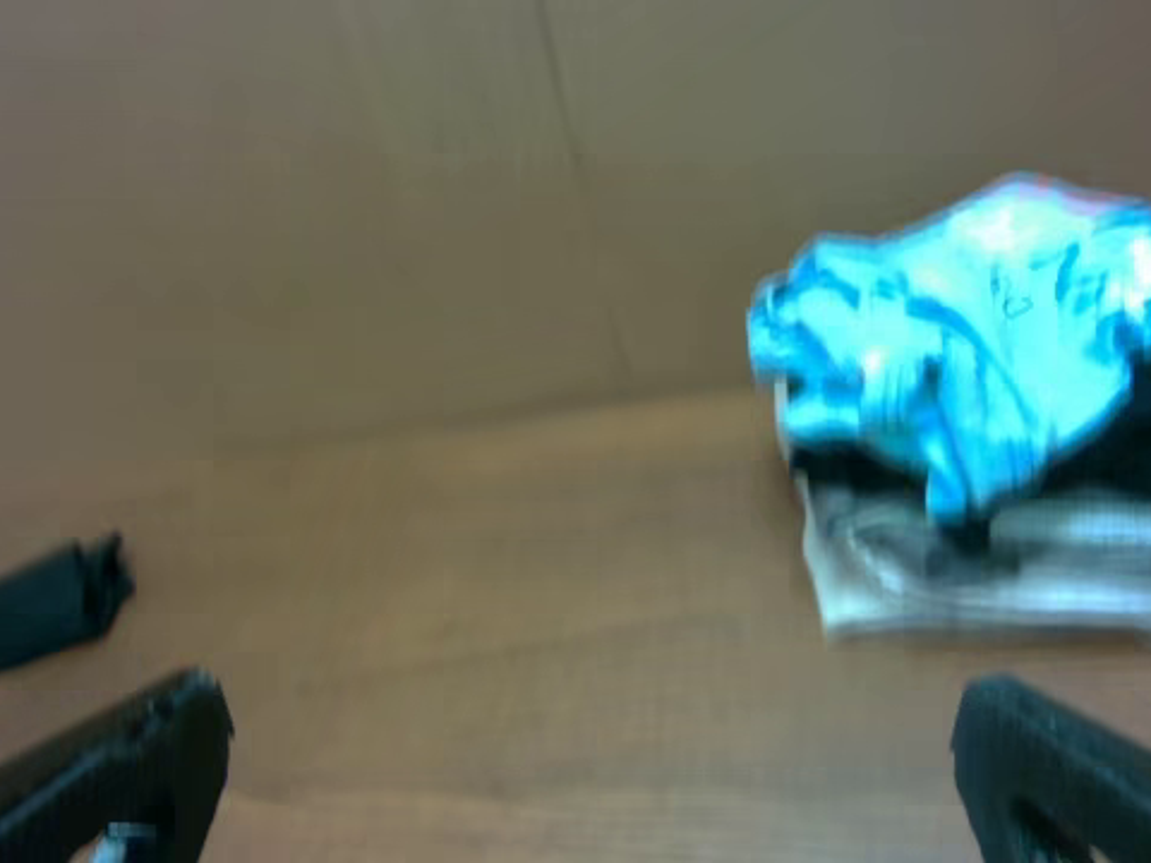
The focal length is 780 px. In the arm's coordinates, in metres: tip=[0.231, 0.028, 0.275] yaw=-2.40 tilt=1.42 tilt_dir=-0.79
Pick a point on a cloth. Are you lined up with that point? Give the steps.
Cloth: pixel (950, 334)
Going straight down, the gripper lands: below the image
Error right in the image: about 0.152 m
Error up in the image: about 0.288 m
Image right, in the arm's axes = (cos(yaw), sin(yaw)) = (cos(-2.40), sin(-2.40)) = (-0.737, -0.675)
Image up, in the arm's axes = (-sin(yaw), cos(yaw)) = (0.675, -0.737)
Move = error right * image right + error up * image up = 0.152 * (-0.737, -0.675) + 0.288 * (0.675, -0.737) = (0.082, -0.315) m
Target = tip + move = (0.231, 0.028) + (0.082, -0.315) = (0.313, -0.287) m
Length of the move = sqrt(0.082^2 + (-0.315)^2) = 0.325 m
Lined up (within 0.02 m)? 0.325 >= 0.02, so no
